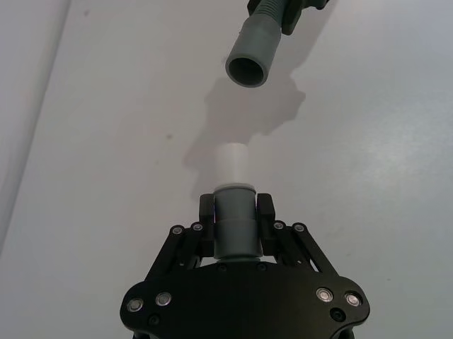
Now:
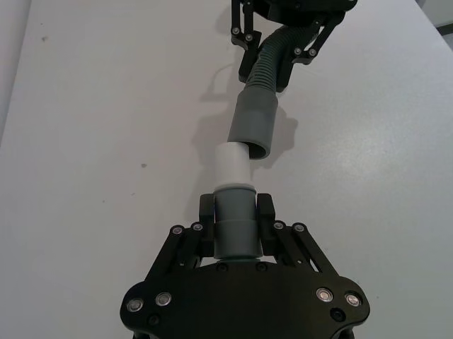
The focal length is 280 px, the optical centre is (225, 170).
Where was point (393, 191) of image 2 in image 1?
[429, 180]
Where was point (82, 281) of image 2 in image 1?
[115, 227]
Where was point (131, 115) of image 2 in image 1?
[172, 84]
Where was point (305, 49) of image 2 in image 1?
moved
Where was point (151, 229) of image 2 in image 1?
[182, 189]
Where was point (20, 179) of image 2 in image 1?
[69, 133]
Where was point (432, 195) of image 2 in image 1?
out of view
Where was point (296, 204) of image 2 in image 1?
[325, 181]
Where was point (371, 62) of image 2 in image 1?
[423, 50]
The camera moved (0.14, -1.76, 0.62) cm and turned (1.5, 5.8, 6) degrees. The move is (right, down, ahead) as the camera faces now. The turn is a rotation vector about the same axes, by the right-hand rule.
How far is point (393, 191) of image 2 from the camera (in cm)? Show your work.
In image 1: (429, 180)
Lens distortion: small
With the camera's turn undone = (429, 180) rotated by (-1.5, -5.8, -6) degrees = (389, 168)
Disparity in y = 168 − 191 = -23 px
Pixels from centre = 168 − 170 = -2 px
Depth = (focal length × move down − pixels from centre × move ahead) ÷ disparity = (280 × (-1.76) − (-2) × 0.62) ÷ (-23) = (-492.8 − (-1.24)) ÷ (-23) = -491.56 ÷ (-23) = 21.4 cm
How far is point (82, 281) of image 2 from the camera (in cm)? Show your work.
In image 1: (115, 227)
Lens distortion: small
With the camera's turn undone = (115, 227) rotated by (-1.5, -5.8, -6) degrees = (87, 251)
Disparity in y = 251 − 281 = -30 px
Pixels from centre = 251 − 170 = 81 px
Depth = (focal length × move down − pixels from centre × move ahead) ÷ disparity = (280 × (-1.76) − 81 × 0.62) ÷ (-30) = (-492.8 − 50.22) ÷ (-30) = -543.02 ÷ (-30) = 18.1 cm
